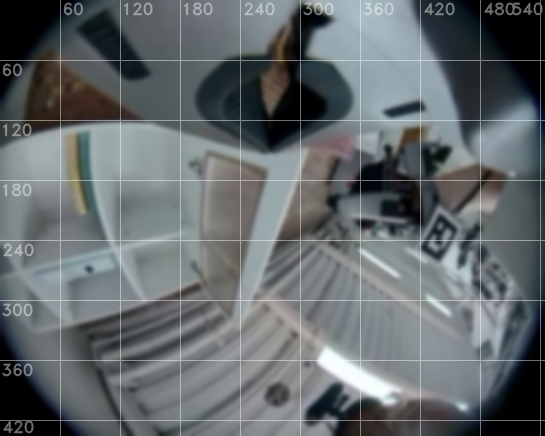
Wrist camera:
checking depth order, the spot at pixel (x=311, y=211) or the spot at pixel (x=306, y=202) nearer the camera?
The spot at pixel (x=306, y=202).
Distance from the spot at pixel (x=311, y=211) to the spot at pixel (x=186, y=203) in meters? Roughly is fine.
2.3 m.
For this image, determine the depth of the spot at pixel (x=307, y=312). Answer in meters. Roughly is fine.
1.5 m.
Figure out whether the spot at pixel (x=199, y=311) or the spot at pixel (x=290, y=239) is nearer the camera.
The spot at pixel (x=199, y=311).
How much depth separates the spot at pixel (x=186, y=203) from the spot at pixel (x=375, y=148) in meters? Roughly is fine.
0.8 m.
